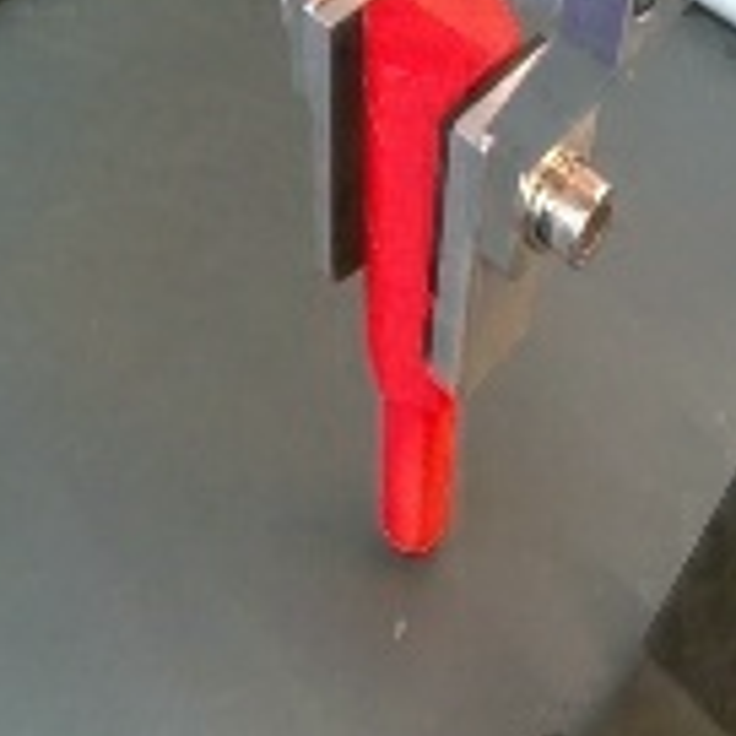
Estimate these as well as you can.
- the spot at pixel (13, 322) vs the spot at pixel (511, 646), which is further away
- That's the spot at pixel (13, 322).
- the spot at pixel (489, 343) vs the spot at pixel (51, 159), which is further away
- That's the spot at pixel (51, 159).
- the spot at pixel (110, 116) vs the spot at pixel (175, 646), which is further away
- That's the spot at pixel (110, 116).
- I'd like the distance from the camera to the spot at pixel (527, 657).
- Maybe 18.8cm.
